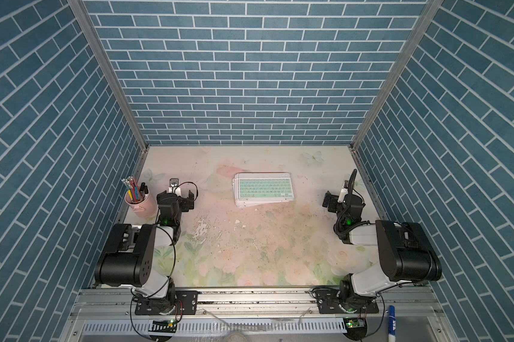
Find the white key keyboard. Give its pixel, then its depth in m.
(239, 204), 0.986 m
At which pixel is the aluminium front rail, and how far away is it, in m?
(417, 303), 0.773 m
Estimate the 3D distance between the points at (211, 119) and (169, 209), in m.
0.575
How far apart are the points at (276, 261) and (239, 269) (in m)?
0.143
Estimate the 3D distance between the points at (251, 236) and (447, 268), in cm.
65.5
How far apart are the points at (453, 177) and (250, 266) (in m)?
0.733
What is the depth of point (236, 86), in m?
0.995
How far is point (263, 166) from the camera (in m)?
1.152
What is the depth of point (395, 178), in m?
0.953
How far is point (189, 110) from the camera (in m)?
1.095
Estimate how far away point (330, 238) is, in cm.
90.5
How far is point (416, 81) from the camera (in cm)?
84.6
